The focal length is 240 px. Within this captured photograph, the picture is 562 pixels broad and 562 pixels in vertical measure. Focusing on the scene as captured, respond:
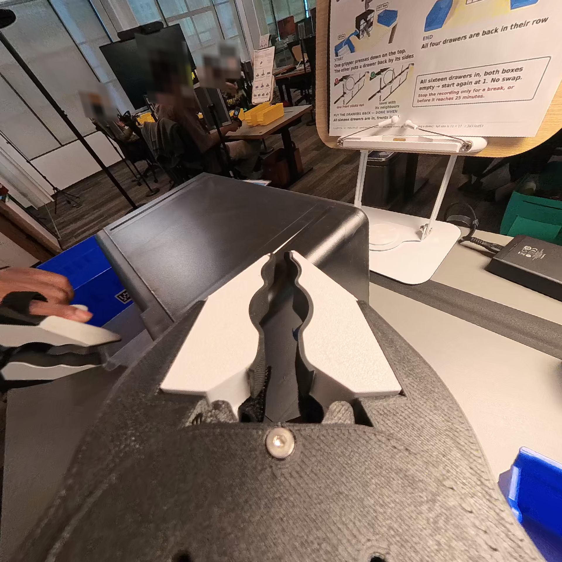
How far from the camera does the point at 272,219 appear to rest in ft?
0.639

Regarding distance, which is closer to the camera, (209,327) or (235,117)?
(209,327)

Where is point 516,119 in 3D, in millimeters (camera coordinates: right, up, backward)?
(260, 178, -261)

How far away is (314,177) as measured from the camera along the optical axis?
2.666 m

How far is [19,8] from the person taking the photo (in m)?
4.247

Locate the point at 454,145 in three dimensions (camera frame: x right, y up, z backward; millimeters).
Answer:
(219, 171, -298)

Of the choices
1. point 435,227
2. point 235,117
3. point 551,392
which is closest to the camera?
point 551,392

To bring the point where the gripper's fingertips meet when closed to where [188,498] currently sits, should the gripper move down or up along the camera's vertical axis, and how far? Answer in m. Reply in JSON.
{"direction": "down", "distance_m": 0.054}

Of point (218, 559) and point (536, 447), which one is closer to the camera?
point (218, 559)

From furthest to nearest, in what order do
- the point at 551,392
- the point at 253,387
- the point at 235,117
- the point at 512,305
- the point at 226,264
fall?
the point at 235,117 > the point at 512,305 > the point at 551,392 > the point at 226,264 > the point at 253,387

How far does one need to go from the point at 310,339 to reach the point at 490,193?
7.454ft

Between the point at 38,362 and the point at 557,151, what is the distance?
7.565 ft

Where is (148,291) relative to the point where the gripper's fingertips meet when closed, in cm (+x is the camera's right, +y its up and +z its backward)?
(-9.4, -2.2, -1.7)

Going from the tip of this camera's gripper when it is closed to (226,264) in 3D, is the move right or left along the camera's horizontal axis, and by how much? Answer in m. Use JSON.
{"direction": "left", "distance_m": 0.037}

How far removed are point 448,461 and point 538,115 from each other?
37.3cm

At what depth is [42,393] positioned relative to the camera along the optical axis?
41.6 cm

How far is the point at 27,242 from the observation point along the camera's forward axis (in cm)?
212.7

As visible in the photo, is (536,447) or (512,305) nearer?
(536,447)

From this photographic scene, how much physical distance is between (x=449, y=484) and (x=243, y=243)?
16.4 cm

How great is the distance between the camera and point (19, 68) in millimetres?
4490

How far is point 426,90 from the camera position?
0.999ft

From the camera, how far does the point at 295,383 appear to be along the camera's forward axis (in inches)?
7.66

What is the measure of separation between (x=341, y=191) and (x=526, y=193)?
132.2cm

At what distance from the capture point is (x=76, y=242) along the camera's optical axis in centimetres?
328.5

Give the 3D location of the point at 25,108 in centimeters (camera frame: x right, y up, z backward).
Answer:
(-506.3, 343.1, -468.0)

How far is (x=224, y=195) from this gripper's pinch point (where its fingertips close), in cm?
14.0

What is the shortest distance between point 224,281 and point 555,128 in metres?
0.373
